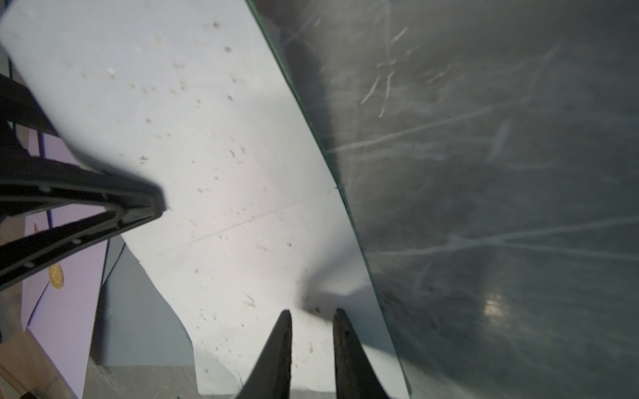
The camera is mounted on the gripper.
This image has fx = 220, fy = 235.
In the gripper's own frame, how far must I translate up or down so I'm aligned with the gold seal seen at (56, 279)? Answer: 53mm down.
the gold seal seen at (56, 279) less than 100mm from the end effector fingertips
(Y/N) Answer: N.
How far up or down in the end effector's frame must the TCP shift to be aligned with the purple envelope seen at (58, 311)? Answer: 82mm down.
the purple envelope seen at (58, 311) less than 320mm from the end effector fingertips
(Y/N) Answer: Y.
